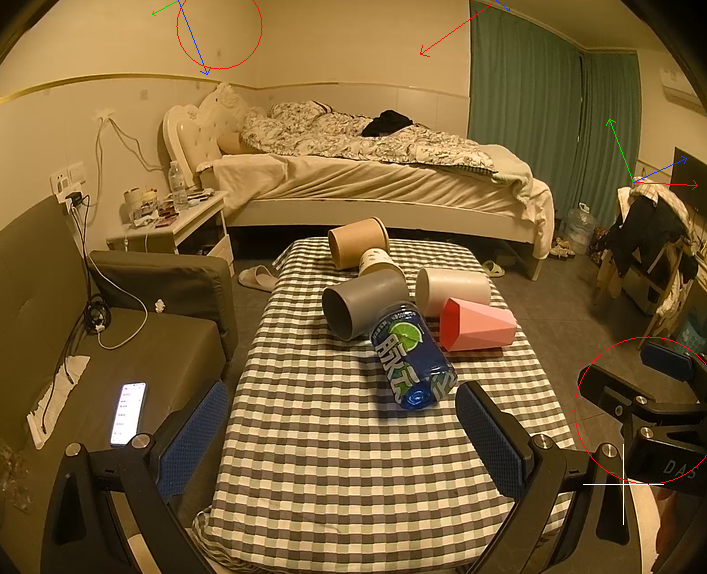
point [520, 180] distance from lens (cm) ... 115.8
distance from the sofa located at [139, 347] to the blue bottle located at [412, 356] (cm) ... 68.6
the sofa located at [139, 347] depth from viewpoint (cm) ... 55.4
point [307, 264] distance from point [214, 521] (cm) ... 43.0
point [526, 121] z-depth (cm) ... 221.0
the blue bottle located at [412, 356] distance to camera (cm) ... 25.7
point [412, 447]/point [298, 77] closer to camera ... point [412, 447]
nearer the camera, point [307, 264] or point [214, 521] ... point [214, 521]
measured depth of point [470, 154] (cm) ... 118.6
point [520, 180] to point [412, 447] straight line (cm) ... 140.7
